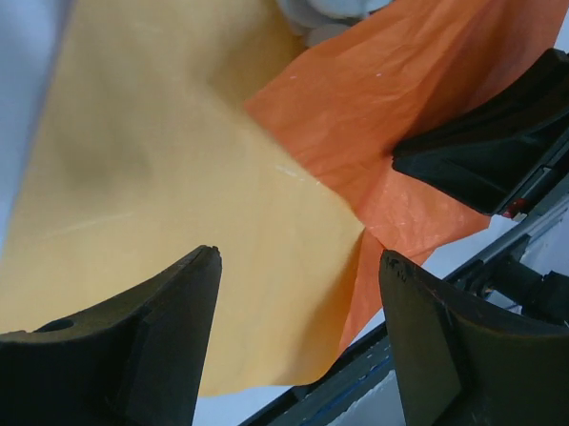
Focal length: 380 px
Would the orange paper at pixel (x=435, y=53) remain out ahead of the end effector after it moves 20 centimetres forward?
Nope

State the lateral offset of the orange paper with respect to the gripper tips. Give it in cm.
8.3 right

